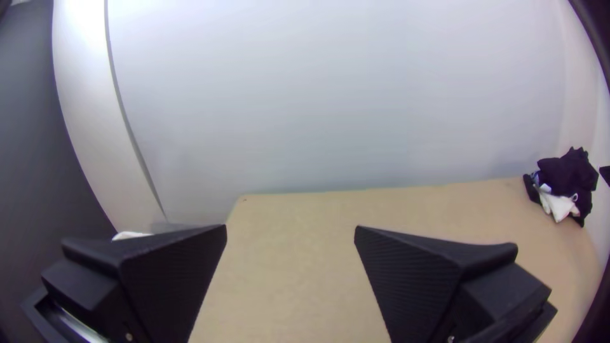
From the camera, how far is the spot at [135, 203]?
A) 0.802 m B) 2.678 m C) 1.792 m D) 1.199 m
A
How far away from the viewer does the spot at [399, 292] sit?
A) 0.066 m B) 0.036 m C) 0.020 m
A
How far does the spot at [274, 100] lie from the point of view of this shot?
A) 0.524 m B) 1.025 m
A
Give me the difference in range between the spot at [149, 82] and the spot at [147, 338], the first being farther.
A) 0.976 m B) 0.477 m C) 0.683 m D) 1.396 m
B
